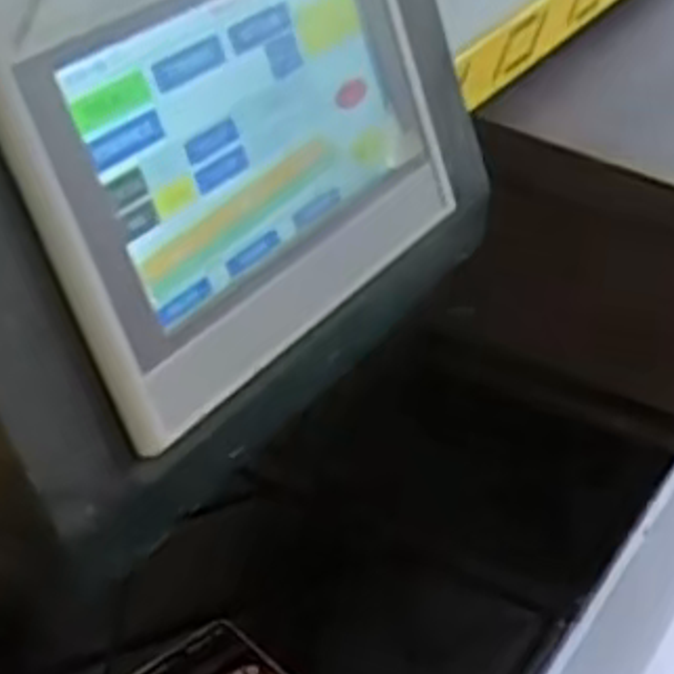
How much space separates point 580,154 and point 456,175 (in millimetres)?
344

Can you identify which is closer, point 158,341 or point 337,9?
point 158,341

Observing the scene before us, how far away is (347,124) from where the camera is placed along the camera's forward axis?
462 mm

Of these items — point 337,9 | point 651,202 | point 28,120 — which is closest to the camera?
point 28,120

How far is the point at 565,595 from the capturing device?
759 mm

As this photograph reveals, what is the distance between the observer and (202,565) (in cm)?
76.9

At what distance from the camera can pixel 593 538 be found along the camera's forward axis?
1030 millimetres

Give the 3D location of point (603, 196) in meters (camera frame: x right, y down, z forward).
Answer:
(0.180, -0.094, 0.817)

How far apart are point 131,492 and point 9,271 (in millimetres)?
78

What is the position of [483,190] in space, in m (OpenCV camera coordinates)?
(0.065, -0.064, 0.536)

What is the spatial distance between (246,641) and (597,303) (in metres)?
0.34

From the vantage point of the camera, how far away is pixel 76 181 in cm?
35.6

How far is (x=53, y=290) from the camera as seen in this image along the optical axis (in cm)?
36.1

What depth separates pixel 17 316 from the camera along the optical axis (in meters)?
0.35

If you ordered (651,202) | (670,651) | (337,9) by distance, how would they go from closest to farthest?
(337,9)
(651,202)
(670,651)

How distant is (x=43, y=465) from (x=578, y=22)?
2.212 feet

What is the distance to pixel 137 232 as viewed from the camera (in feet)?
1.26

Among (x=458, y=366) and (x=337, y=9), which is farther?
(x=458, y=366)

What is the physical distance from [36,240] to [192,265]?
0.06 meters

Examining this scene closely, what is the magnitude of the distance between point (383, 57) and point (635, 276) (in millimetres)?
403

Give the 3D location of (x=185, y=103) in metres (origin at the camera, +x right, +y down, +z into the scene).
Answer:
(-0.049, -0.075, 0.397)

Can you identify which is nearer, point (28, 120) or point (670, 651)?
point (28, 120)

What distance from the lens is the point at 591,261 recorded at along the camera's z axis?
2.740ft
